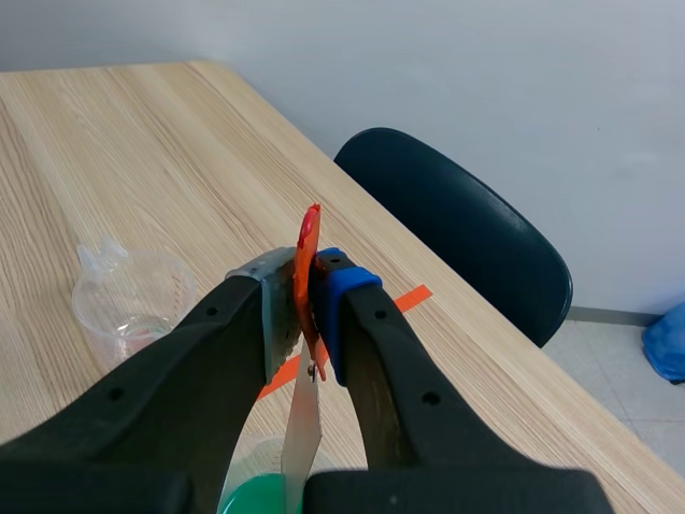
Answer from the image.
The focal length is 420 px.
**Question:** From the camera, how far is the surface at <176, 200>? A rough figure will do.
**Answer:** ~55 cm

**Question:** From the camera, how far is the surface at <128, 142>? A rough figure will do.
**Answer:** ~61 cm

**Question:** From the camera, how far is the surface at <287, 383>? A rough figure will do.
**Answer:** ~42 cm

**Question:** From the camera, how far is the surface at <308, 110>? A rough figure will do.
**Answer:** ~93 cm

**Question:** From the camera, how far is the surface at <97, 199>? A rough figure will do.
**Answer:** ~52 cm

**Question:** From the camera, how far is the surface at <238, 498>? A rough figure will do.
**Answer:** ~31 cm

